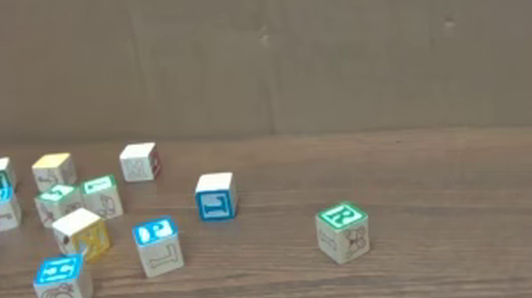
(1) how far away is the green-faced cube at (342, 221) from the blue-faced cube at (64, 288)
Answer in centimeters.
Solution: 20.0 centimeters
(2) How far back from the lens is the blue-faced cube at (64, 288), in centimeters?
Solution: 39.3 centimeters
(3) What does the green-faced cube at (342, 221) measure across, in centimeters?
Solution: 3.8 centimeters
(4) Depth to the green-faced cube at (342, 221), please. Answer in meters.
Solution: 0.417 meters
